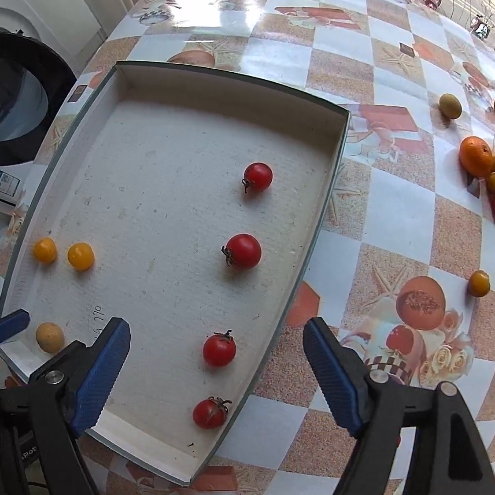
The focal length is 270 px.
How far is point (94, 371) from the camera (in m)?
0.076
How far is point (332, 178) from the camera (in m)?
0.153
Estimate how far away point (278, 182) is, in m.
0.188
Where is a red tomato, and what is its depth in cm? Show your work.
Pixel: (219, 350)
Endpoints: (202, 352), (236, 346)
Apparent span = √((236 - 202)² + (352 - 346)²) = 35 px
Real span ≈ 2.2 cm
Depth = focal length · real span / apparent span = 270 · 2.2 / 35 = 17.0 cm
